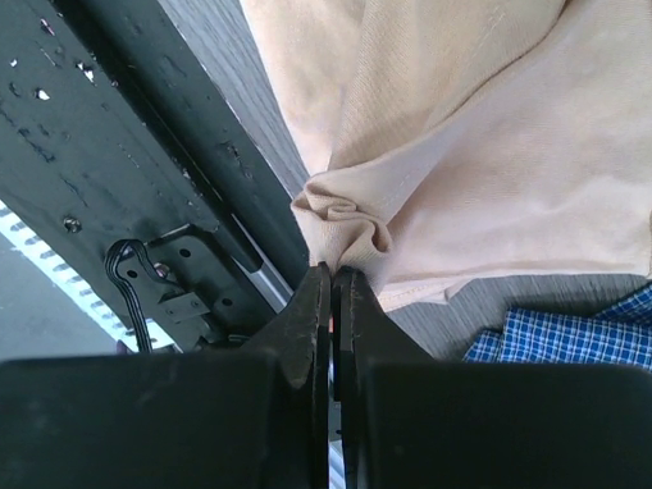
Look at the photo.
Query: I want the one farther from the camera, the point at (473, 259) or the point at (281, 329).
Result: point at (473, 259)
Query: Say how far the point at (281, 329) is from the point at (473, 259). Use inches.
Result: 6.1
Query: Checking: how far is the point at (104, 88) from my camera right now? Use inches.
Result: 9.3
